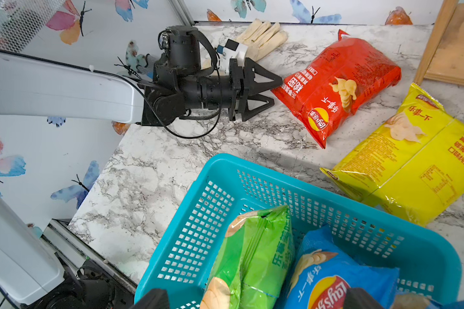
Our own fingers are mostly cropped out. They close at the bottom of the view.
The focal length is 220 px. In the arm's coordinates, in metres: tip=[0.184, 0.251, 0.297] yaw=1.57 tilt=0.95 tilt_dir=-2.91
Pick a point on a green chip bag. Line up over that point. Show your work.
Green chip bag: pixel (256, 254)
Spot straight below the gripper: (291, 297)
Gap right in the picture ≈ -0.027 m
Gap up in the picture ≈ 0.034 m
Picture right, in the arm's axes = (cos(yaw), sin(yaw)) = (cos(1.57), sin(1.57)) = (0.001, 1.000)
Picture up, in the arm's axes = (-sin(yaw), cos(yaw)) = (-1.000, 0.001)
Move = gap right * picture right + gap up * picture up = -0.027 * (0.001, 1.000) + 0.034 * (-1.000, 0.001) = (-0.034, -0.027) m
New position = tip + move = (0.184, 0.251) + (-0.034, -0.027) = (0.150, 0.224) m
Length of the move = sqrt((-0.034)^2 + (-0.027)^2) = 0.043 m
Lined up before the move (within 0.02 m)? 0.043 >= 0.02, so no
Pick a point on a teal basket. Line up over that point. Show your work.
Teal basket: pixel (236, 186)
Spot straight below the gripper: (291, 297)
Gap right in the picture ≈ -0.109 m
Gap up in the picture ≈ 0.173 m
Picture right, in the arm's axes = (cos(yaw), sin(yaw)) = (cos(1.57), sin(1.57)) = (0.001, 1.000)
Picture up, in the arm's axes = (-sin(yaw), cos(yaw)) = (-1.000, 0.001)
Move = gap right * picture right + gap up * picture up = -0.109 * (0.001, 1.000) + 0.173 * (-1.000, 0.001) = (-0.173, -0.109) m
New position = tip + move = (0.184, 0.251) + (-0.173, -0.109) = (0.011, 0.142) m
Length of the move = sqrt((-0.173)^2 + (-0.109)^2) = 0.204 m
Lined up before the move (within 0.02 m)? 0.204 >= 0.02, so no
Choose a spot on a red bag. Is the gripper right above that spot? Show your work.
Red bag: pixel (324, 92)
Spot straight below the gripper: (291, 297)
Gap right in the picture ≈ 0.071 m
Gap up in the picture ≈ 0.308 m
Picture right, in the arm's axes = (cos(yaw), sin(yaw)) = (cos(1.57), sin(1.57)) = (0.001, 1.000)
Picture up, in the arm's axes = (-sin(yaw), cos(yaw)) = (-1.000, 0.001)
Move = gap right * picture right + gap up * picture up = 0.071 * (0.001, 1.000) + 0.308 * (-1.000, 0.001) = (-0.308, 0.071) m
New position = tip + move = (0.184, 0.251) + (-0.308, 0.071) = (-0.124, 0.322) m
Length of the move = sqrt((-0.308)^2 + 0.071^2) = 0.316 m
Lined up (within 0.02 m)? 0.316 >= 0.02, so no
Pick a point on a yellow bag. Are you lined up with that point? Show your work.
Yellow bag: pixel (421, 159)
Spot straight below the gripper: (291, 297)
Gap right in the picture ≈ 0.181 m
Gap up in the picture ≈ 0.162 m
Picture right, in the arm's axes = (cos(yaw), sin(yaw)) = (cos(1.57), sin(1.57)) = (0.001, 1.000)
Picture up, in the arm's axes = (-sin(yaw), cos(yaw)) = (-1.000, 0.001)
Move = gap right * picture right + gap up * picture up = 0.181 * (0.001, 1.000) + 0.162 * (-1.000, 0.001) = (-0.162, 0.181) m
New position = tip + move = (0.184, 0.251) + (-0.162, 0.181) = (0.022, 0.432) m
Length of the move = sqrt((-0.162)^2 + 0.181^2) = 0.243 m
Lined up (within 0.02 m)? 0.243 >= 0.02, so no
